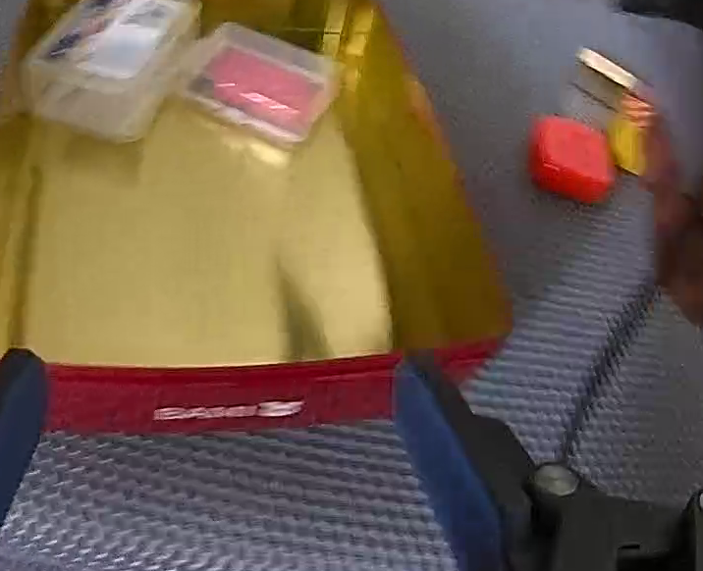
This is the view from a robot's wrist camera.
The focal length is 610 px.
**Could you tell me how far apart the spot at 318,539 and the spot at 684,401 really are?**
Roughly 17.6 centimetres.

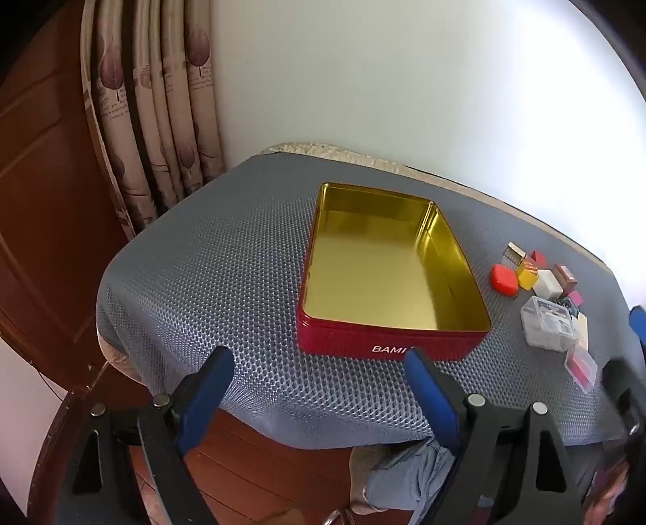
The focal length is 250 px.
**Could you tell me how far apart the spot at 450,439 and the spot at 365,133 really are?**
Roughly 63.7 centimetres.

